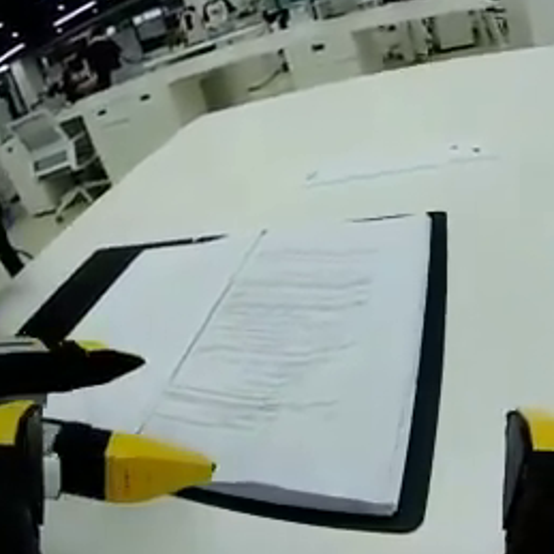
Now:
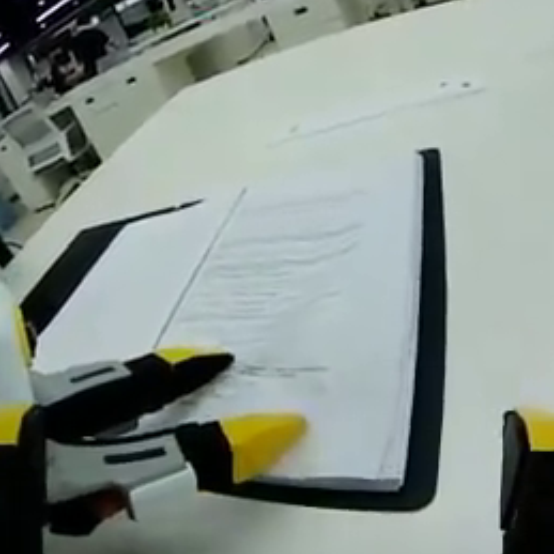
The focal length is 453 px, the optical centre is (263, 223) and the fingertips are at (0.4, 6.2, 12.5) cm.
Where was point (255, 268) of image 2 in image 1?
[271, 308]
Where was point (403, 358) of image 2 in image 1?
[403, 398]
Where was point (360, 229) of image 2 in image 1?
[370, 284]
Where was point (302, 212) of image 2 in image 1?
[317, 261]
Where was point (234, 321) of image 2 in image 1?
[250, 355]
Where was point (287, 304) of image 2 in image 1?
[299, 345]
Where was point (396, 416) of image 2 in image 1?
[395, 448]
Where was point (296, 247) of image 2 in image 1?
[309, 293]
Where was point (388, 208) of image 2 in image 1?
[396, 266]
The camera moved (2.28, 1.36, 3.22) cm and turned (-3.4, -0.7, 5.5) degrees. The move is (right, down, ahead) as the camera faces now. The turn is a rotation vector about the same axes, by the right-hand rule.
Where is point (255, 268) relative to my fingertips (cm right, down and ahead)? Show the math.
Same point in image 1: (271, 308)
Lens distortion: small
Corrected for the turn = (271, 308) rotated by (3.4, 0.7, -5.5) degrees = (283, 279)
Shift in x = 283 − 255 = 28 px
Pixels from centre = 283 − 263 = 20 px
Depth = (focal length × move right − pixels from centre × move ahead) ÷ shift = (453 × 2.28 − 20 × 3.22) ÷ 28 = (1032.84 − 64.4) ÷ 28 = 968.44 ÷ 28 = 34.6 cm
Right of the camera = (x − centre x) × depth ÷ focal length = (255 − 263) × 34.6 ÷ 453 = -0.6 cm
Down from the camera = (y − centre y) × depth ÷ focal length = (268 − 223) × 34.6 ÷ 453 = 3.4 cm
Offset = (right, down, depth) − fingertips = (-0.6, 3.4, 34.6) − (0.4, 6.2, 12.5) = (-1.0, -2.8, 22.1) cm
Between the fingers? no
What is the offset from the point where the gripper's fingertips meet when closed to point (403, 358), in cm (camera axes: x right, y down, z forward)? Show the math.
Same point in image 1: (403, 398)
Lens distortion: too large to triangulate
Depth by eye ≈ 22.1 cm
Right of the camera ≈ 7.3 cm
Down from the camera ≈ 7.0 cm
Offset = (right, down, depth) − fingertips = (7.3, 7.0, 22.1) − (0.4, 6.2, 12.5) = (6.9, 0.8, 9.6) cm
Between the fingers? no
